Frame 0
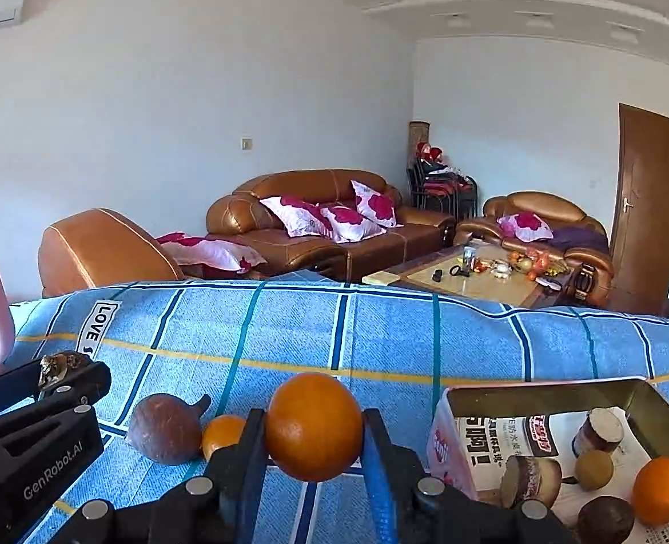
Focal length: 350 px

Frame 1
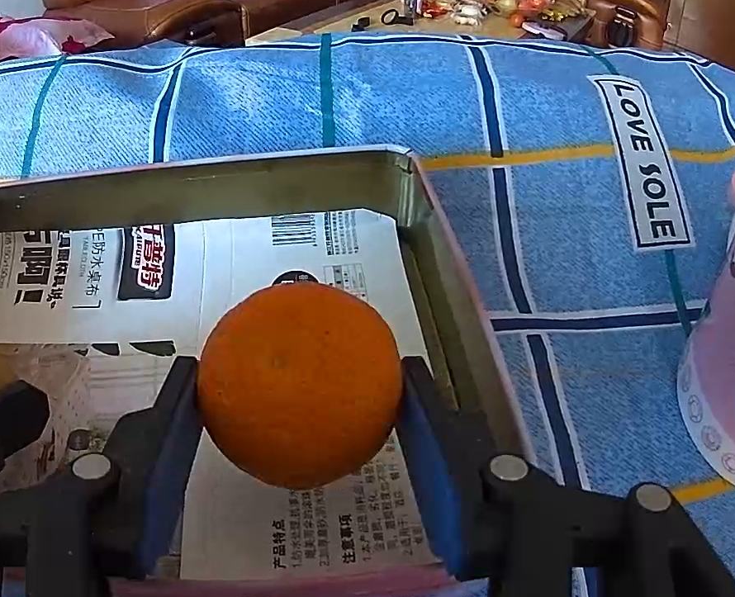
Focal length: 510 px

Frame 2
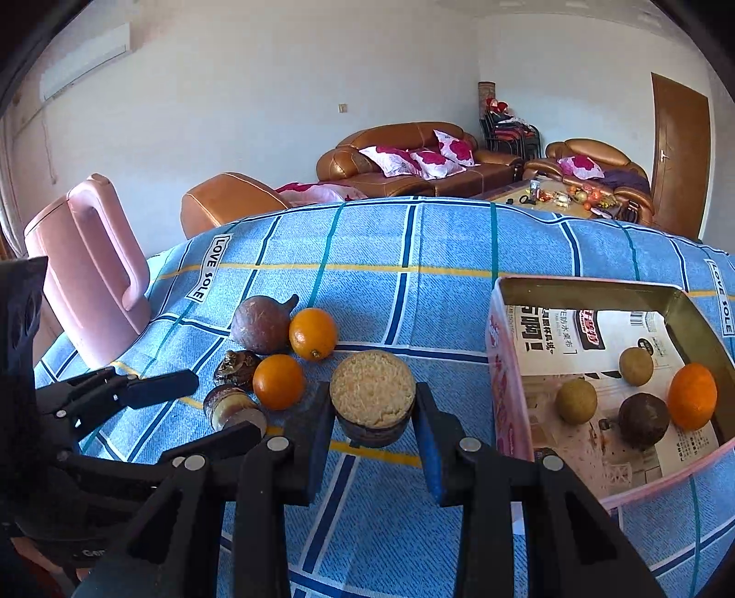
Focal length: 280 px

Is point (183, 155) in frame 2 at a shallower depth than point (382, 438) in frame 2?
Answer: No.
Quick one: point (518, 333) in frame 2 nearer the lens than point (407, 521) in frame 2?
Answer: No.
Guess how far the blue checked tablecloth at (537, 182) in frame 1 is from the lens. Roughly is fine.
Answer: 0.2 m.
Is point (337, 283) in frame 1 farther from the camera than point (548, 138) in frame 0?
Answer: No.
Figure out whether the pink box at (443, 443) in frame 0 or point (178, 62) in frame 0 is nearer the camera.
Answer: The pink box at (443, 443) in frame 0.
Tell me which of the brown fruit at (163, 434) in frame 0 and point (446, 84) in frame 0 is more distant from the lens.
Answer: Point (446, 84) in frame 0.
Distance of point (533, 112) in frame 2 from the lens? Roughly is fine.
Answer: 2.6 m.
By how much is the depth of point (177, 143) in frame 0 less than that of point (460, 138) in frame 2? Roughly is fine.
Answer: 0.5 m.
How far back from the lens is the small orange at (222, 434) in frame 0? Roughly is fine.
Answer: 0.2 m.
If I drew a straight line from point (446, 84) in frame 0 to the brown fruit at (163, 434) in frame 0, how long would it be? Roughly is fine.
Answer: 4.7 m.
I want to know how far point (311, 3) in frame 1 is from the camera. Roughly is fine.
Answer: 2.1 m.
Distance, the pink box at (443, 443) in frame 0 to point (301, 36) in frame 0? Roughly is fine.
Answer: 3.4 m.
